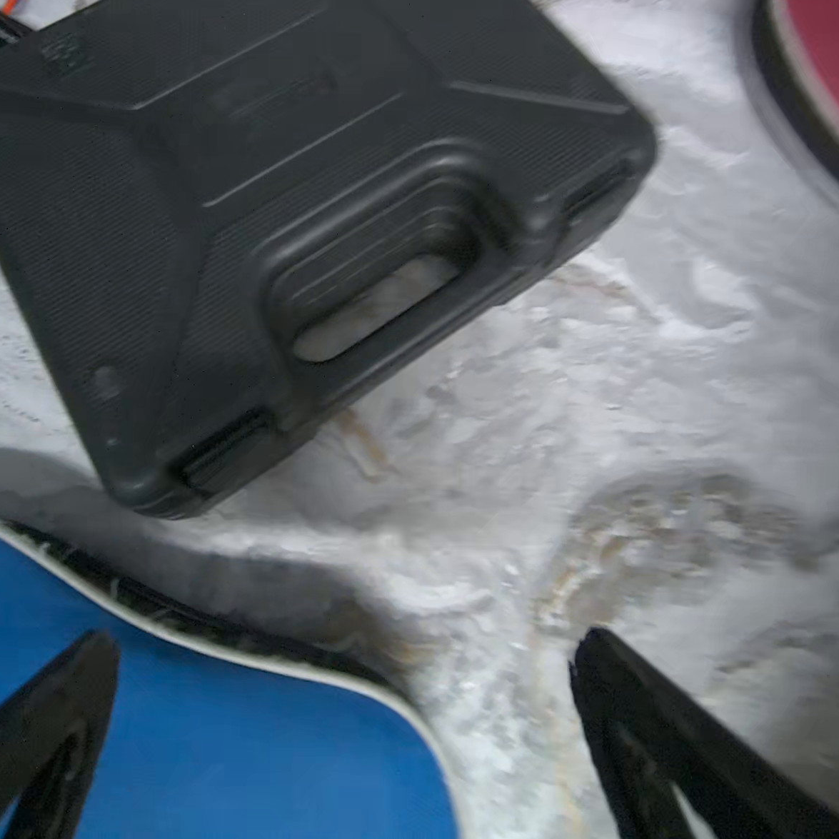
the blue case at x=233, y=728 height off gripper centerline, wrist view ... down: 6.2 cm
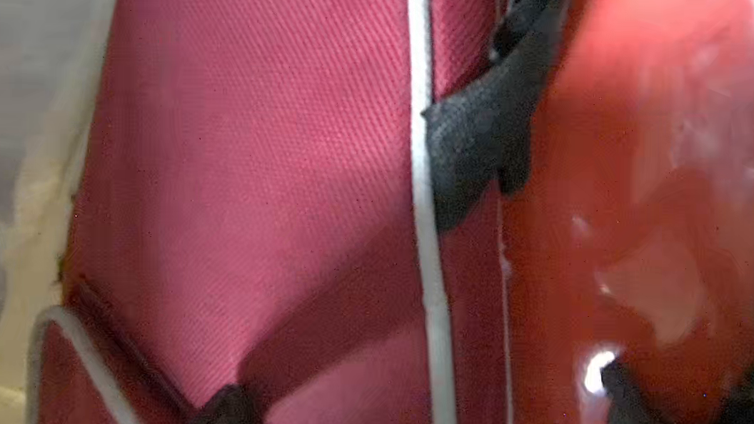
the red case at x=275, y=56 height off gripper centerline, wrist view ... up: 6.2 cm
